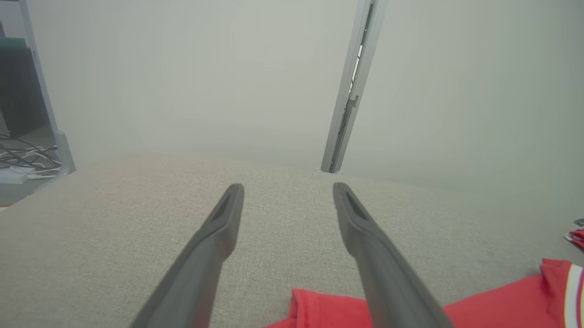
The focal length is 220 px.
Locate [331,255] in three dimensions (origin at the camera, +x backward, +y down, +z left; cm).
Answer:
(-25.7, 11.3, -4.8)

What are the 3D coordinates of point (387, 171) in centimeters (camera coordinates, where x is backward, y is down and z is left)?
(-76.6, 4.5, -33.6)

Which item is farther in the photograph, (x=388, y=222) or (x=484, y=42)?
(x=484, y=42)

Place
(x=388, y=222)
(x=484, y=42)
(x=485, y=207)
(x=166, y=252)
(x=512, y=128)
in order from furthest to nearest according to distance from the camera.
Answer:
(x=512, y=128) > (x=484, y=42) > (x=485, y=207) > (x=388, y=222) > (x=166, y=252)

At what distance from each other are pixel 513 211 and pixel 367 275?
57.5 cm

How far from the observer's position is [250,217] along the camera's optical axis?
30.2 centimetres

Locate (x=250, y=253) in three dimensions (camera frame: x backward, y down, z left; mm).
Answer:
(-249, 105, 43)

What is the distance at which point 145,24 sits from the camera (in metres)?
0.605

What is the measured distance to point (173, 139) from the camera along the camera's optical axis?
0.755 m

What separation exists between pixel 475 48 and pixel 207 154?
85.9cm

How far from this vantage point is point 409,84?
64.3 cm

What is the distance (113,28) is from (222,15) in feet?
1.046

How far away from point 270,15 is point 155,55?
13.90 inches

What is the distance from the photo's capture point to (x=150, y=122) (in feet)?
2.404

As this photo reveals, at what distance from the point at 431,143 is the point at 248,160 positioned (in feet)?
1.967

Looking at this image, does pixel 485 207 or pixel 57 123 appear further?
pixel 57 123

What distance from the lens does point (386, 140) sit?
0.721 metres

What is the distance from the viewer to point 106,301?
0.185 metres

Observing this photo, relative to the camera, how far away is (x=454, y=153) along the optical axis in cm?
71.8

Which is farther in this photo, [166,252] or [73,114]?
[73,114]

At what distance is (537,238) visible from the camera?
1.162 feet

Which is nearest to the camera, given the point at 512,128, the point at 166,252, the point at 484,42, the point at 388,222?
the point at 166,252

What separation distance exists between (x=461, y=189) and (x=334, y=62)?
0.625m
